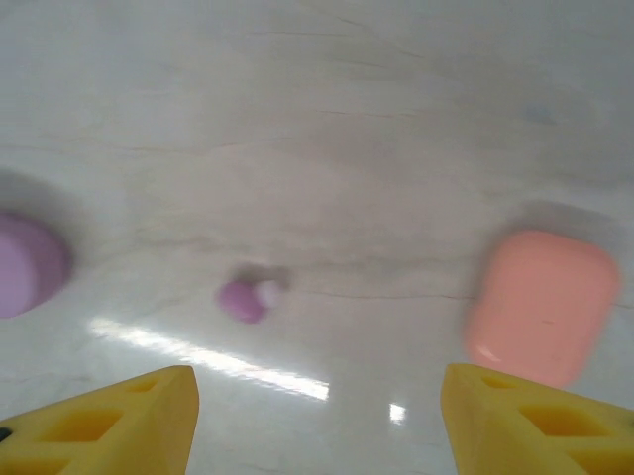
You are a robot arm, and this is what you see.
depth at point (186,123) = 16.2cm
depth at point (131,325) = 18.4cm
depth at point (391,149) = 15.4cm
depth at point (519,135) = 14.7cm
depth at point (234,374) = 18.3cm
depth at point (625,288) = 15.3cm
